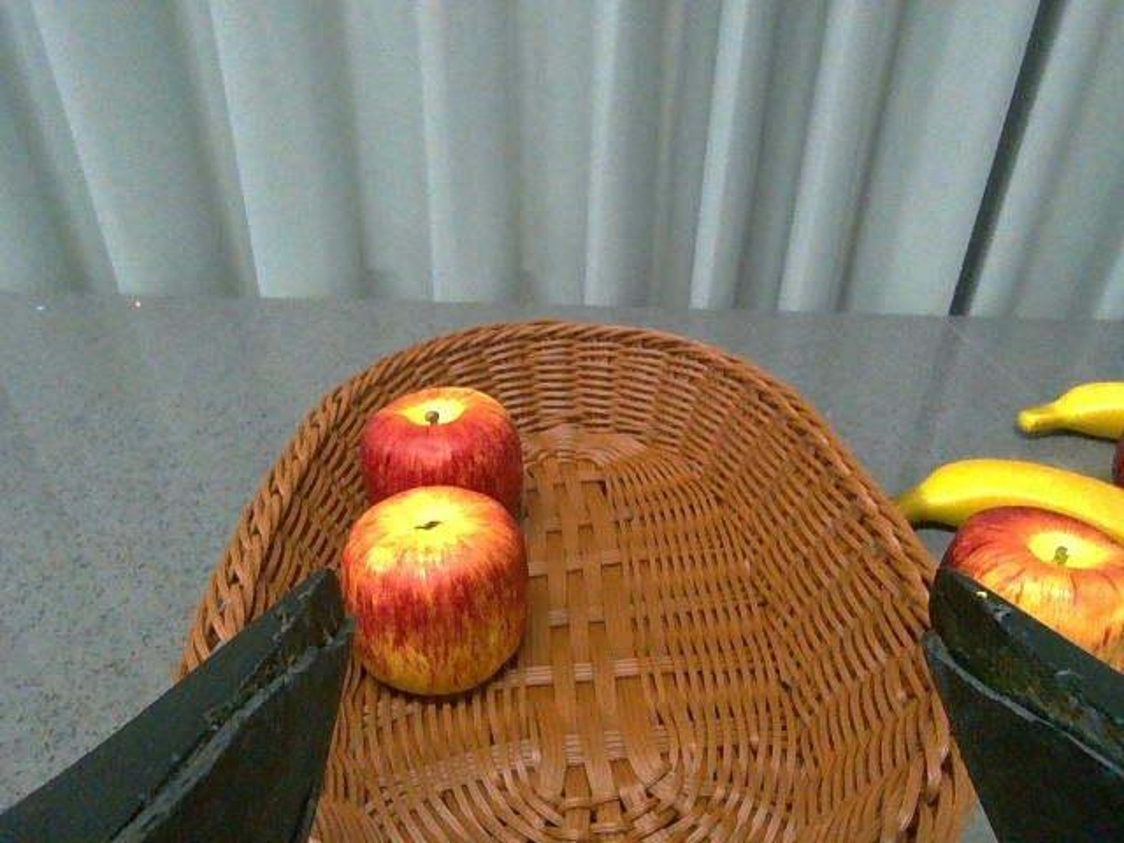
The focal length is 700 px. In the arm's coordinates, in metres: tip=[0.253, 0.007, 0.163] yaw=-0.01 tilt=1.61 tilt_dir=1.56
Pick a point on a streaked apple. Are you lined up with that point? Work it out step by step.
Streaked apple: at (434, 557)
Going straight down, the gripper lands: below the picture
Gap right in the picture ≈ -0.048 m
Gap up in the picture ≈ 0.105 m
Picture right, in the arm's axes = (cos(yaw), sin(yaw)) = (cos(-0.01), sin(-0.01)) = (1.000, -0.010)
Picture up, in the arm's axes = (-sin(yaw), cos(yaw)) = (0.010, 1.000)
Move = gap right × picture right + gap up × picture up = -0.048 × (1.000, -0.010) + 0.105 × (0.010, 1.000) = (-0.047, 0.105) m
New position = tip + move = (0.253, 0.007) + (-0.047, 0.105) = (0.206, 0.112) m
Length of the move = √((-0.047)² + 0.105²) = 0.115 m
Lined up (within 0.02 m)? 0.115 ≥ 0.02, so no
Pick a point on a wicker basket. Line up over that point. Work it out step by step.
Wicker basket: at (715, 680)
Going straight down, the gripper lands: below the picture
Gap right in the picture ≈ 0.054 m
Gap up in the picture ≈ 0.111 m
Picture right, in the arm's axes = (cos(yaw), sin(yaw)) = (cos(-0.01), sin(-0.01)) = (1.000, -0.010)
Picture up, in the arm's axes = (-sin(yaw), cos(yaw)) = (0.010, 1.000)
Move = gap right × picture right + gap up × picture up = 0.054 × (1.000, -0.010) + 0.111 × (0.010, 1.000) = (0.055, 0.110) m
New position = tip + move = (0.253, 0.007) + (0.055, 0.110) = (0.308, 0.117) m
Length of the move = √(0.055² + 0.110²) = 0.123 m
Lined up already (within 0.02 m)? 0.123 ≥ 0.02, so no
